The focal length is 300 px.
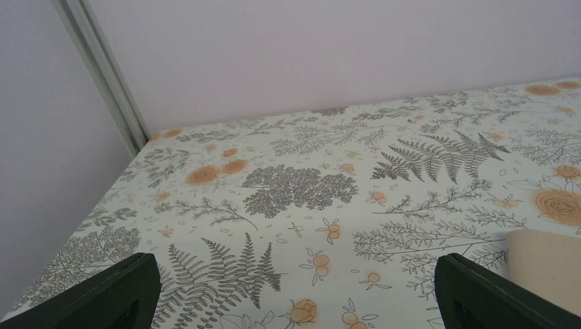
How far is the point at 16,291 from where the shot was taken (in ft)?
0.915

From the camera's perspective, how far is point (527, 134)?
0.343 meters

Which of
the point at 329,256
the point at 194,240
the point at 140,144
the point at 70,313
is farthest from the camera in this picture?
the point at 140,144

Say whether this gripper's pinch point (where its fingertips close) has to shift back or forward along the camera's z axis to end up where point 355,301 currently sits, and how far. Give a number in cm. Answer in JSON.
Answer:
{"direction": "forward", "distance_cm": 11.2}

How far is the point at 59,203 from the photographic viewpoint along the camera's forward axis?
343mm

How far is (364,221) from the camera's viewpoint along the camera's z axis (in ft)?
0.880

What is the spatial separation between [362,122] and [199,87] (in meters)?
0.259

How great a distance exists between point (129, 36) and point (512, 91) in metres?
0.572

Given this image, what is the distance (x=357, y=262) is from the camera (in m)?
0.234

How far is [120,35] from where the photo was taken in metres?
0.425

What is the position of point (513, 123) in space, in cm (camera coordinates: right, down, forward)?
(27.7, -5.0, 36.7)

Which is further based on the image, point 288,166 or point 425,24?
point 425,24

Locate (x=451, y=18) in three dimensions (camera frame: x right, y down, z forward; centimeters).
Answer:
(22.4, -20.2, 41.1)

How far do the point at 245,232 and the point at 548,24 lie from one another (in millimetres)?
501

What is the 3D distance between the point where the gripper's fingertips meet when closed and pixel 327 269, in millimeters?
148

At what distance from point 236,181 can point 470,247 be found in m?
0.242

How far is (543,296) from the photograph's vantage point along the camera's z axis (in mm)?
183

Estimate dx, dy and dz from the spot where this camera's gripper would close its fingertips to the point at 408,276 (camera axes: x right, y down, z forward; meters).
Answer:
(0.084, 0.049, 0.122)

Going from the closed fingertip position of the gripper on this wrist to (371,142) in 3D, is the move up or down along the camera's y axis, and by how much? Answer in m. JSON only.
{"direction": "up", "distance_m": 0.062}

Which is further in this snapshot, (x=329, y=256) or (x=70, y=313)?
(x=329, y=256)

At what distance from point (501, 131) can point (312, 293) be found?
0.307m

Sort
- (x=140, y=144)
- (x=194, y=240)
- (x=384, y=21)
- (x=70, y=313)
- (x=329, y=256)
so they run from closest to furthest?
(x=70, y=313), (x=329, y=256), (x=194, y=240), (x=384, y=21), (x=140, y=144)

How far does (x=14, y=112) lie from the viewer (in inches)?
12.06

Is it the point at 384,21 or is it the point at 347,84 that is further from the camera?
the point at 347,84

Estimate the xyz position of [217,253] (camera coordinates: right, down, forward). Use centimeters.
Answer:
(-6.5, 8.0, 26.1)

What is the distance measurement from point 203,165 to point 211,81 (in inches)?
5.95

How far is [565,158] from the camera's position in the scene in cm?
29.9
